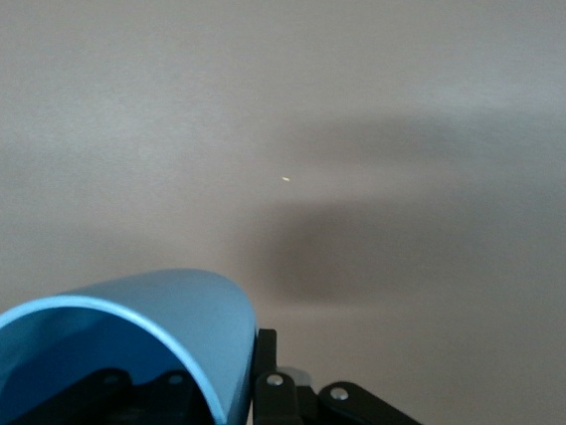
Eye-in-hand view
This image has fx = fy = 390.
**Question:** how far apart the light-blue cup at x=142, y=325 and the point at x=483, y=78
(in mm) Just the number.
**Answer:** 272

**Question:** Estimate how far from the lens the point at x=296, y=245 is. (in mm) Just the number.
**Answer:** 290

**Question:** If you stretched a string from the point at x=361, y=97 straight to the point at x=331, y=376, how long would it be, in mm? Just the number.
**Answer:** 218

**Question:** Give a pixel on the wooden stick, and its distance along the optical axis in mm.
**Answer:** Not found.

